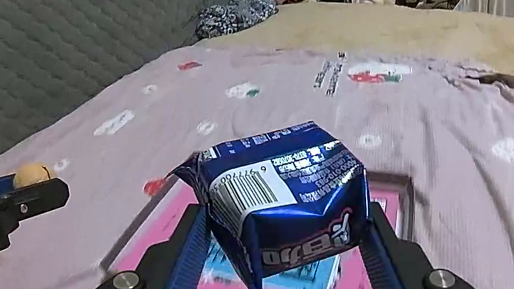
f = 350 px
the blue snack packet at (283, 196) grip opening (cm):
5
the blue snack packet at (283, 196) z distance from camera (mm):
104
